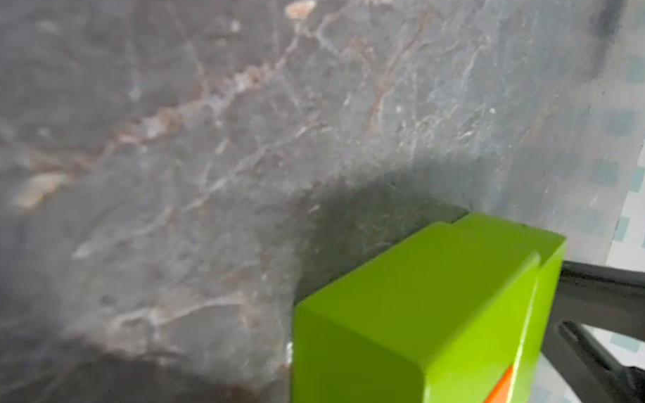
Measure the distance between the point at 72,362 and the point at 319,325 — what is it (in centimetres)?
4.6

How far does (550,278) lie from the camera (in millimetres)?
139

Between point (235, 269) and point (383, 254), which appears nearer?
point (235, 269)

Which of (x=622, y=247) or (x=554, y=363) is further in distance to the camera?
(x=622, y=247)

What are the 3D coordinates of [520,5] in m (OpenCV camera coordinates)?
(0.060, -0.055, 0.153)

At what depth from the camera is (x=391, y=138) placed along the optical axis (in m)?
0.110

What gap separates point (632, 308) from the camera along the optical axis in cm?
15.3

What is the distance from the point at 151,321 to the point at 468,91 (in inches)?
4.21

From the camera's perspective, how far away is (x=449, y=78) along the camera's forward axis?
126 millimetres

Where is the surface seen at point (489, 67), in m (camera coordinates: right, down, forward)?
(0.048, -0.036, 0.146)

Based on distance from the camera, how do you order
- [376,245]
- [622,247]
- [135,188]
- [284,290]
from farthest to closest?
[622,247] > [376,245] > [284,290] > [135,188]

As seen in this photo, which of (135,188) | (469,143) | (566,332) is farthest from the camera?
(566,332)

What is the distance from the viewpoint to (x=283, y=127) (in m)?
0.081

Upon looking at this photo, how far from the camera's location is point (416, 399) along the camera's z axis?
0.080 meters

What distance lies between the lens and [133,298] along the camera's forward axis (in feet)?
0.209

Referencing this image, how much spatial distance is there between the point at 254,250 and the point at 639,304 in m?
0.132

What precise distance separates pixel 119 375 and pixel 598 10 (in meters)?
0.253

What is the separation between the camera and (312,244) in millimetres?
95

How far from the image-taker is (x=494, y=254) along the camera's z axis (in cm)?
12.1

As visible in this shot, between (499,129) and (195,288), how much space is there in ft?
0.418

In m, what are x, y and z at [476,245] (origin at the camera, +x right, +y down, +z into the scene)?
(0.039, 0.011, 0.125)

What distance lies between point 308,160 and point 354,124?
0.049 feet

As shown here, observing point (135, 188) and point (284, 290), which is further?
point (284, 290)
